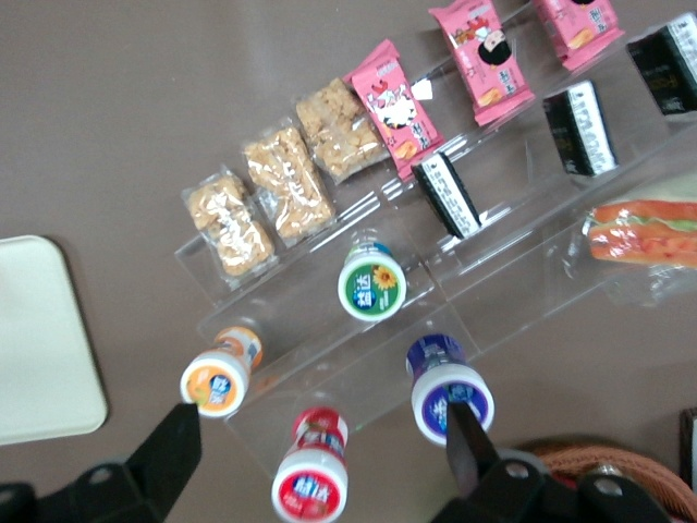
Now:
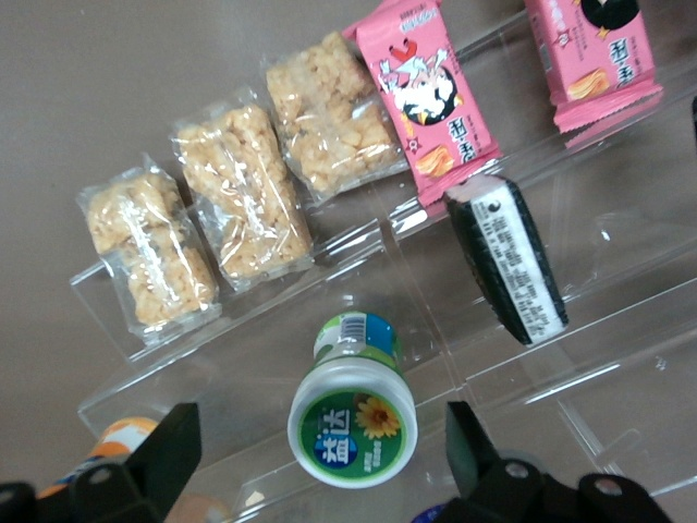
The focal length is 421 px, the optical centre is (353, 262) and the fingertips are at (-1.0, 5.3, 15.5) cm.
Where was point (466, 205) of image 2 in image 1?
[419, 166]
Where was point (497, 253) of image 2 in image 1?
[438, 190]
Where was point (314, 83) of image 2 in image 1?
[327, 110]
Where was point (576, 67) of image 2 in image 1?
[481, 87]
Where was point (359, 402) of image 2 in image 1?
[374, 270]
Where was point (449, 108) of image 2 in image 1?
[410, 118]
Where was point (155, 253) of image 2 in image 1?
[236, 225]
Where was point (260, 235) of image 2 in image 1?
[302, 207]
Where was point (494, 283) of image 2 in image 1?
[439, 207]
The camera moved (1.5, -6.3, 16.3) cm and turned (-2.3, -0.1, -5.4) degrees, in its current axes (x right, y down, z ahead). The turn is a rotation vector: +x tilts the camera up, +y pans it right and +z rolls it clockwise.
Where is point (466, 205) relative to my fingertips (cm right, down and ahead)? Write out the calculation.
Match in image 1: (419, 166)
Lens distortion: small
With the camera's turn undone = (419, 166) rotated by (2.3, 0.1, 5.4) degrees = (430, 155)
Parallax in y = 155 - 205 = -50 px
Pixels from centre = 155 - 262 = -107 px
Depth = (focal length × move down - pixels from centre × move ahead) / parallax = (421 × (-6.3) - (-107) × 16.3) / (-50) = (-2652.3 - (-1744.1)) / (-50) = -908.2 / (-50) = 18.2 cm
Right of the camera = (x - centre x) × depth / focal length = (466 - 353) × 18.2 / 421 = 4.9 cm
Down from the camera = (y - centre y) × depth / focal length = (205 - 262) × 18.2 / 421 = -2.5 cm
From the fingertips = (right, down, depth) - fingertips = (4.9, -2.5, 18.2) - (-1.0, 5.3, 15.5) = (5.9, -7.8, 2.7) cm
Would closing now pinch that exact spot? no
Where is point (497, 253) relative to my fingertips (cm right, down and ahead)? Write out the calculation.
Match in image 1: (438, 190)
Lens distortion: small
With the camera's turn undone = (438, 190) rotated by (2.3, 0.1, 5.4) degrees = (447, 181)
Parallax in y = 181 - 253 = -72 px
Pixels from centre = 181 - 262 = -81 px
Depth = (focal length × move down - pixels from centre × move ahead) / parallax = (421 × (-6.3) - (-81) × 16.3) / (-72) = (-2652.3 - (-1320.3)) / (-72) = -1332 / (-72) = 18.5 cm
Right of the camera = (x - centre x) × depth / focal length = (497 - 353) × 18.5 / 421 = 6.3 cm
Down from the camera = (y - centre y) × depth / focal length = (253 - 262) × 18.5 / 421 = -0.4 cm
From the fingertips = (right, down, depth) - fingertips = (6.3, -0.4, 18.5) - (-1.0, 5.3, 15.5) = (7.3, -5.7, 3.0) cm
Would closing now pinch that exact spot? no
